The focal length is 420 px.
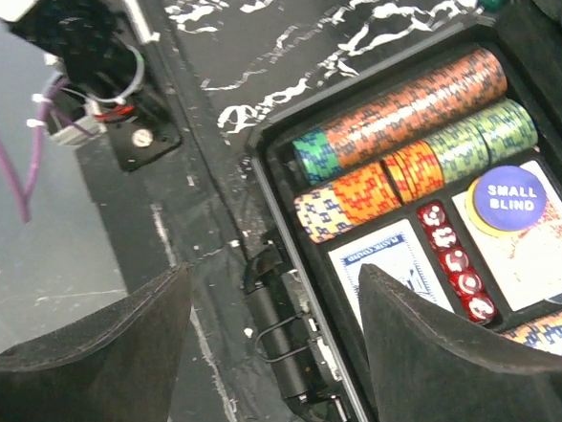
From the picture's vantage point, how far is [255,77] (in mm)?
398

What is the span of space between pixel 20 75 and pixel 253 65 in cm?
28.2

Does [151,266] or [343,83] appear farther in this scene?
[151,266]

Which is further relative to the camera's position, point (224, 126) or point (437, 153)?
point (224, 126)

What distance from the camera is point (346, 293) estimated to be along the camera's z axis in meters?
0.313

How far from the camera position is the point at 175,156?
40.7cm

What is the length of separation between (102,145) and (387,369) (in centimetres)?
39.5

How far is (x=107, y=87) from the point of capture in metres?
0.391

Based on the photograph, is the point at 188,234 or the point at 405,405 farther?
the point at 188,234

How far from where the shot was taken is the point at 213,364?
0.353m

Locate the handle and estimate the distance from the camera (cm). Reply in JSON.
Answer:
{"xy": [289, 339], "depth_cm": 32.5}

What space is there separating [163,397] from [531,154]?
30.2 centimetres

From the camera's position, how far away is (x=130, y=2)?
0.458 metres

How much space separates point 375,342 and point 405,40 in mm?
322

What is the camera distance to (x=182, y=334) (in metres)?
0.133

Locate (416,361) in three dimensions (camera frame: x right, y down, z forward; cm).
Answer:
(2.9, 3.2, 8.7)

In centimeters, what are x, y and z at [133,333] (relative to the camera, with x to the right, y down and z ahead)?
(-3.2, 2.7, 8.9)

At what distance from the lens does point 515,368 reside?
5.4 cm
